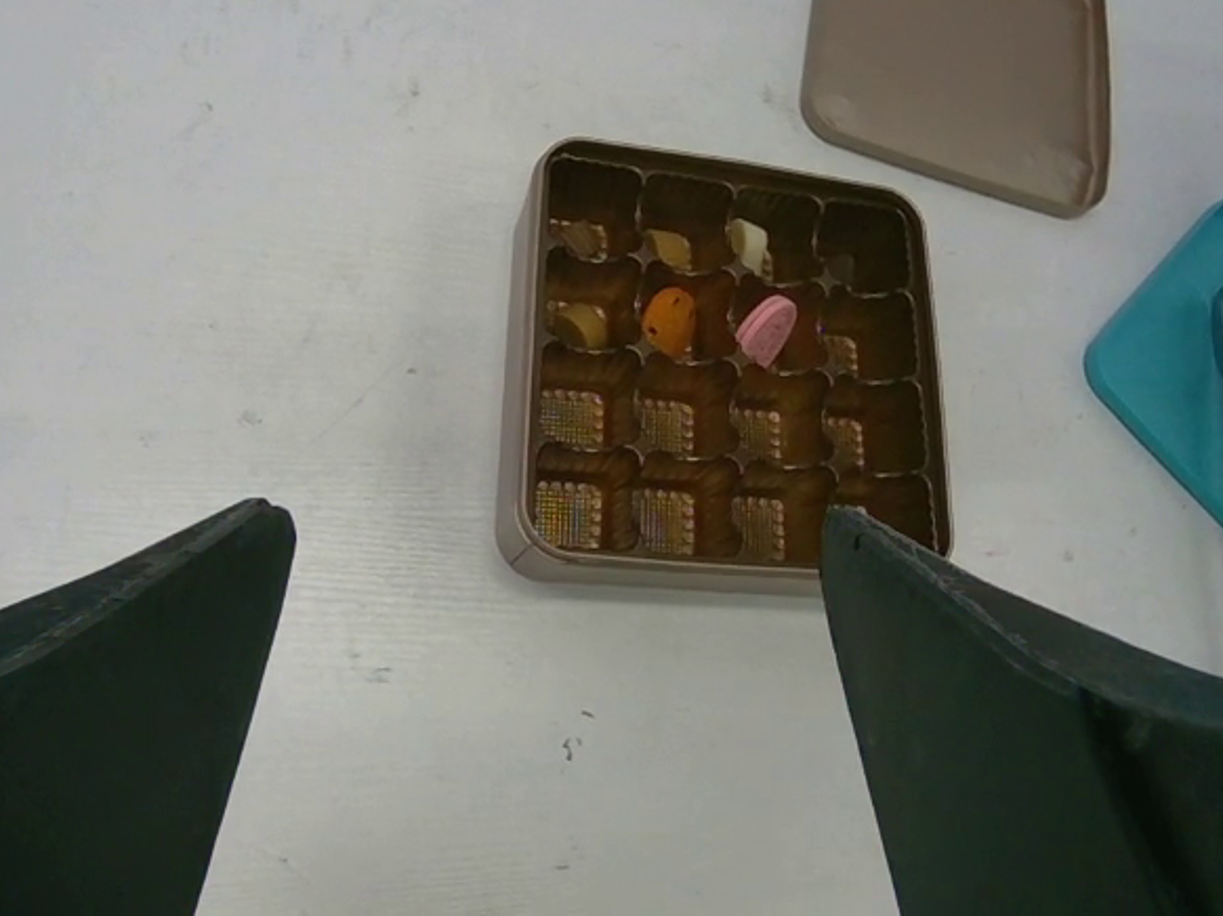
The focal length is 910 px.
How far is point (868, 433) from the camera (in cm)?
42.0
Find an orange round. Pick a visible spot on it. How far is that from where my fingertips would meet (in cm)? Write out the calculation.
Where the fingertips would meet: pixel (549, 527), depth ≈ 14.9 cm
Orange round: pixel (669, 322), depth ≈ 40.4 cm
Forward = object depth − fingertip depth = 40.4 − 14.9 = 25.5 cm
Right of the fingertips ≈ 4.4 cm
Down from the fingertips ≈ -6.2 cm
Distance = √(forward² + right² + down²) = √(25.5² + 4.4² + (-6.2)²) = 26.6 cm
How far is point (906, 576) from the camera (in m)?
0.11
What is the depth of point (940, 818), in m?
0.10
